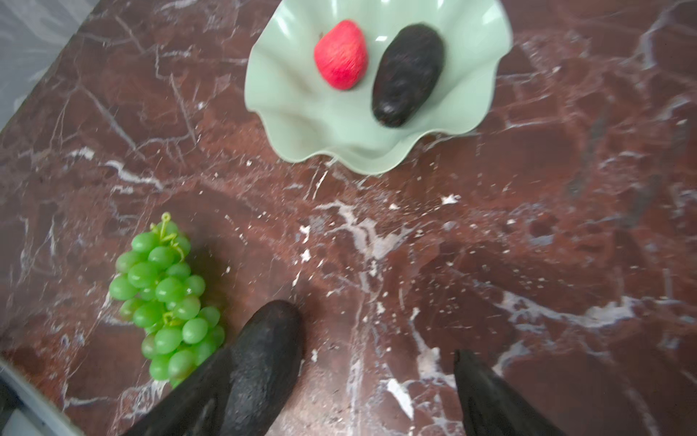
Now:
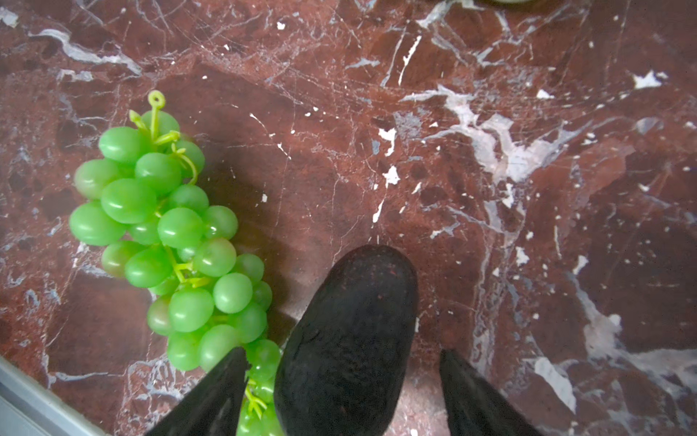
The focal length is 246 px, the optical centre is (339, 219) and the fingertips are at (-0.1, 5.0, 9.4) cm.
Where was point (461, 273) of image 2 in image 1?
[344, 320]
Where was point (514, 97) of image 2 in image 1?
[377, 208]
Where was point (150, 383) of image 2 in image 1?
[135, 404]
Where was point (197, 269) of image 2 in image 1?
[175, 315]
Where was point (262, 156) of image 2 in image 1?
[229, 242]
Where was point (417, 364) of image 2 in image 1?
[314, 385]
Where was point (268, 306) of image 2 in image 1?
[220, 343]
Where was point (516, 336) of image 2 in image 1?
[376, 364]
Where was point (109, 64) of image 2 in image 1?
[144, 183]
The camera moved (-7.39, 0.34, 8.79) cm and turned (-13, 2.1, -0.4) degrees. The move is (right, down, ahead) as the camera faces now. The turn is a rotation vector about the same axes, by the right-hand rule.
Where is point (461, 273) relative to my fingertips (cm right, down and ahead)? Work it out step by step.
In image 1: (344, 320)
Lens distortion: small
Corrected for the turn = (344, 320) rotated by (13, -2.1, 0.4) degrees = (334, 259)
Disparity in x = 334 − 461 = -127 px
Pixels from centre = 334 − 339 = -5 px
Depth = (focal length × move right − pixels from centre × move ahead) ÷ disparity = (246 × (-7.39) − (-5) × 8.79) ÷ (-127) = (-1817.94 − (-43.95)) ÷ (-127) = -1773.99 ÷ (-127) = 14.0 cm
Right of the camera ≈ 7.0 cm
Down from the camera ≈ 2.9 cm
From the fingertips = (right, down, depth) − fingertips = (7.0, 2.9, 14.0) − (-0.1, 5.0, 9.4) = (7.1, -2.1, 4.6) cm
Would closing now pinch that exact spot? no
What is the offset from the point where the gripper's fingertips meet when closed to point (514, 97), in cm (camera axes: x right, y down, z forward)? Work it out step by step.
In image 1: (377, 208)
Lens distortion: small
Corrected for the turn = (377, 208) rotated by (13, -2.1, 0.4) degrees = (369, 151)
Disparity in x = 369 − 514 = -145 px
Pixels from centre = 369 − 339 = 30 px
Depth = (focal length × move right − pixels from centre × move ahead) ÷ disparity = (246 × (-7.39) − 30 × 8.79) ÷ (-145) = (-1817.94 − 263.7) ÷ (-145) = -2081.64 ÷ (-145) = 14.4 cm
Right of the camera ≈ 10.3 cm
Down from the camera ≈ -6.7 cm
From the fingertips = (right, down, depth) − fingertips = (10.3, -6.7, 14.4) − (-0.1, 5.0, 9.4) = (10.4, -11.7, 5.0) cm
Would closing now pinch that exact spot? no
